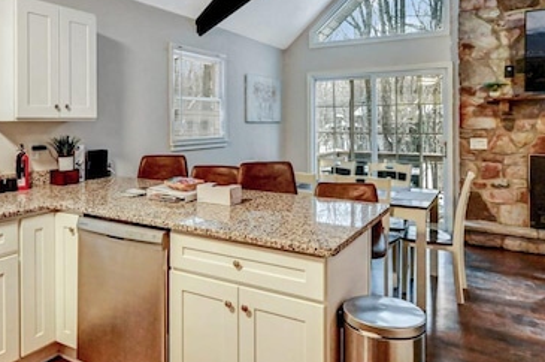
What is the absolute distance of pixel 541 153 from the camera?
15.8 ft

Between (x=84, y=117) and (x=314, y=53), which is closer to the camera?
(x=84, y=117)

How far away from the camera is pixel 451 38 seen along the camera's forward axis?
5262 millimetres

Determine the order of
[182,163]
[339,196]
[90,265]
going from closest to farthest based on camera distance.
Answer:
1. [90,265]
2. [339,196]
3. [182,163]

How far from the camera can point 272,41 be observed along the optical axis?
233 inches

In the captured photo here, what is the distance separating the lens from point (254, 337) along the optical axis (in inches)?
73.1

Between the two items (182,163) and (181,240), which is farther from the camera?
(182,163)

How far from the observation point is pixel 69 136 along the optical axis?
10.6 ft

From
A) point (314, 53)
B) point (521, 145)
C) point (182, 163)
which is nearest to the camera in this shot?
point (182, 163)

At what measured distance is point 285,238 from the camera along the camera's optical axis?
1.75 meters

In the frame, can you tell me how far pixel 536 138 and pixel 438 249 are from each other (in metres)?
2.32

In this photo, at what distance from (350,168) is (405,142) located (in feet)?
4.94

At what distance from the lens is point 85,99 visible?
118 inches

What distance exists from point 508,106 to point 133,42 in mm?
3946

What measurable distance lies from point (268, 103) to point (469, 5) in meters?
2.67

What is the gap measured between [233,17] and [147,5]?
129 centimetres

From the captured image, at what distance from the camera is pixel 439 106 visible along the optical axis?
5.49 m

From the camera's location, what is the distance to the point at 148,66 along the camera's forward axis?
12.9 feet

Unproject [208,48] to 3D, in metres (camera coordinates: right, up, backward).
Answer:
(-0.73, 1.50, -4.73)

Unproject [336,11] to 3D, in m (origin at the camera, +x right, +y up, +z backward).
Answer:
(0.89, 2.40, -6.01)

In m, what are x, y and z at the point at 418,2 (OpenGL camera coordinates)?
(1.84, 2.28, -5.49)

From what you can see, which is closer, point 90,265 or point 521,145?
point 90,265

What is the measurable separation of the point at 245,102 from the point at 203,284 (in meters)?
3.81
